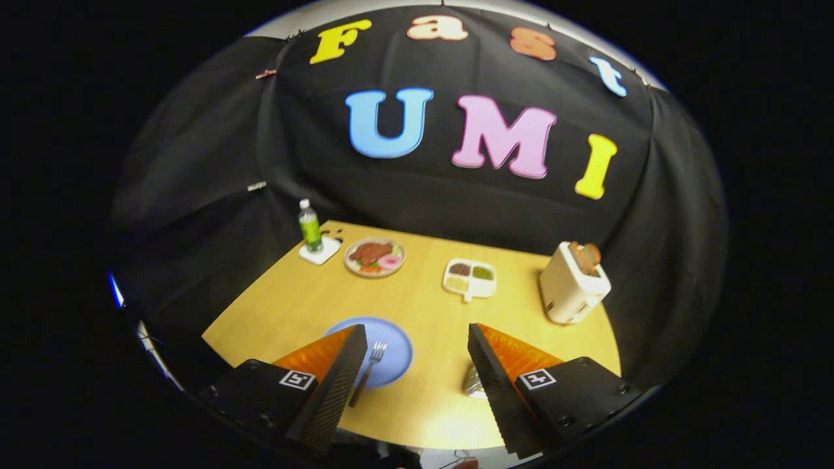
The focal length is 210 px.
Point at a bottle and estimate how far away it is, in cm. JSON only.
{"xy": [309, 227], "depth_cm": 65.3}
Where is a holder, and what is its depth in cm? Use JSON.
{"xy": [474, 383], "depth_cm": 30.5}
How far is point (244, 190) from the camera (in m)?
0.739
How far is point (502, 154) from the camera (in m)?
0.657
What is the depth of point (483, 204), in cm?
78.4
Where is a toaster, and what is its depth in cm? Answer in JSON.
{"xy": [572, 283], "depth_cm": 42.3}
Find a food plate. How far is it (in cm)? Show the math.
Position in the image: (375, 256)
Endpoints: (344, 257), (404, 257)
Span in the image = 404 - 344 = 60 px
Actual span: about 20.9 cm
Distance = focal length * actual span / span in the image = 210 * 20.9 / 60 = 73.2 cm
